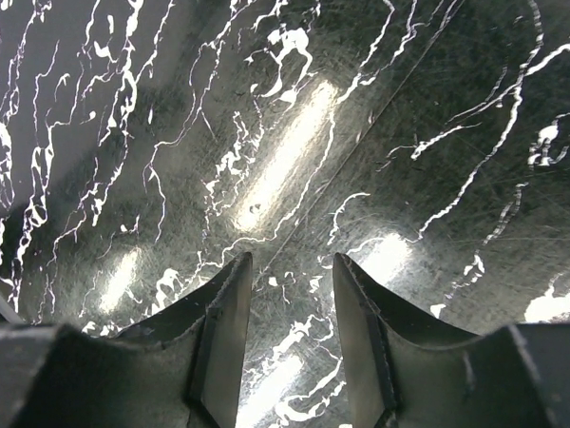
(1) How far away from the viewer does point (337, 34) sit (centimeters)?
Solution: 19.5 centimeters
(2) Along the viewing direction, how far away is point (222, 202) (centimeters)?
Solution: 25.2 centimeters
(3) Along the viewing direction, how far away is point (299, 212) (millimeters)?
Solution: 229 millimeters
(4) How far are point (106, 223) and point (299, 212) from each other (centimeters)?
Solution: 17.5 centimeters
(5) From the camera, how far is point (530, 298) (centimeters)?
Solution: 18.2 centimeters
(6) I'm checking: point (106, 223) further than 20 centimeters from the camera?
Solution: Yes
